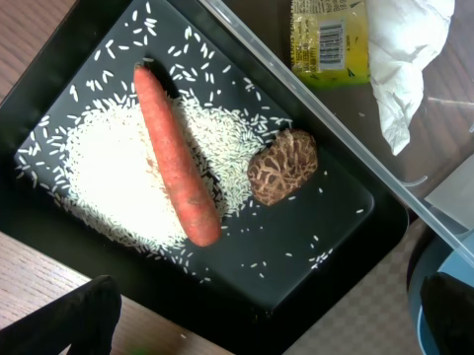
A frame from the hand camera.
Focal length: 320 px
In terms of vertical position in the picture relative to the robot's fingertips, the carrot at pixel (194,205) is further up.
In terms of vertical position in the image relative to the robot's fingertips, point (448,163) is further up.
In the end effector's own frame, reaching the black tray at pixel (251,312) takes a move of 1.9 cm left, 18.0 cm down and 15.0 cm forward.
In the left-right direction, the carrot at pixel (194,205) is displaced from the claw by 5.5 cm left.
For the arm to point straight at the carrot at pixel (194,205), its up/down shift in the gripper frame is 4.7 cm down.
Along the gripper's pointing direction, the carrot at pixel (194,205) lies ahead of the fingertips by 12.7 cm.
